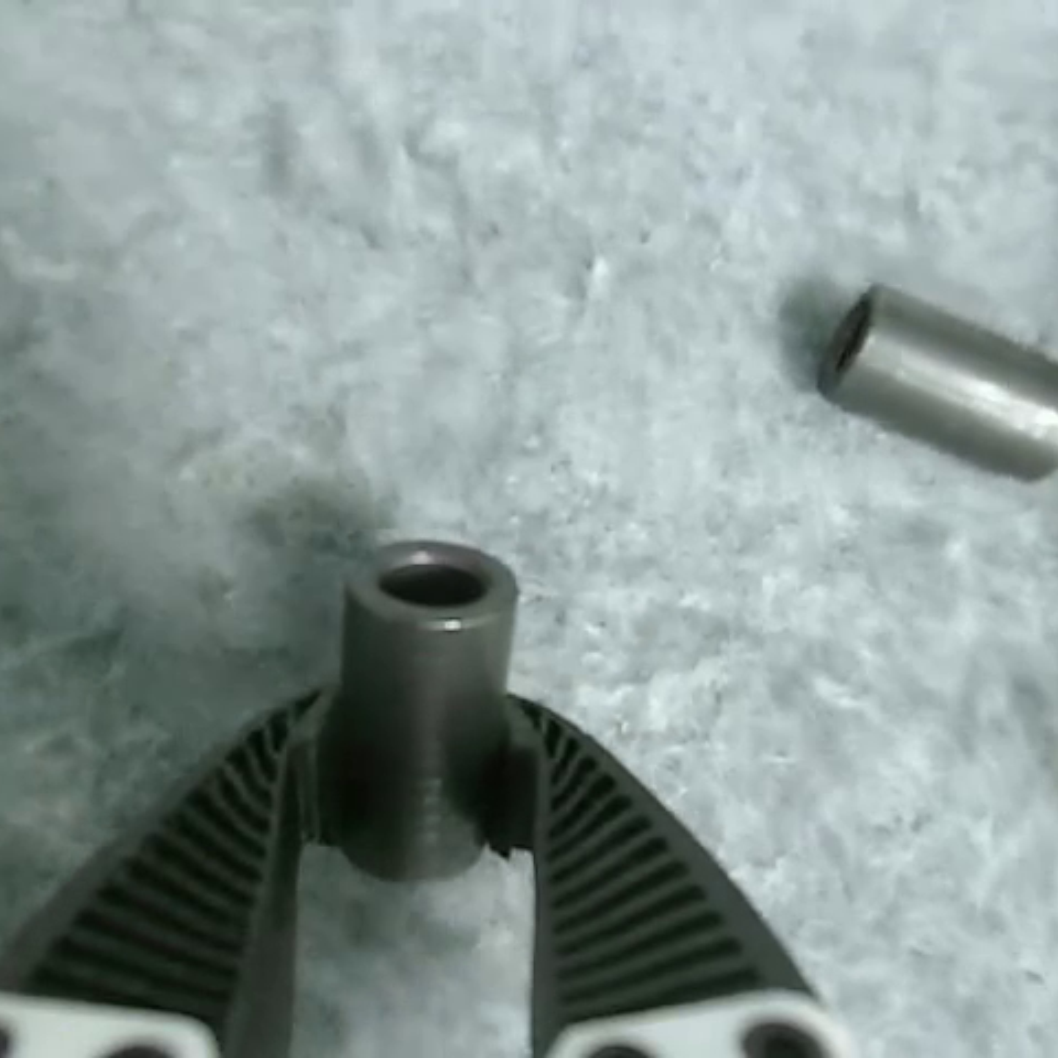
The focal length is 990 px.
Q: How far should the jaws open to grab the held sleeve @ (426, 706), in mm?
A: Something like 18 mm.
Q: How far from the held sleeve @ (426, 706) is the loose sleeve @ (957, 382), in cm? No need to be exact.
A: 9 cm or so.
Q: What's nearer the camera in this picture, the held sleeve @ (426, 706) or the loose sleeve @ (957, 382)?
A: The held sleeve is nearer.
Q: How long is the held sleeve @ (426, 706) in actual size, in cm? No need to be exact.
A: Roughly 4 cm at its longest.
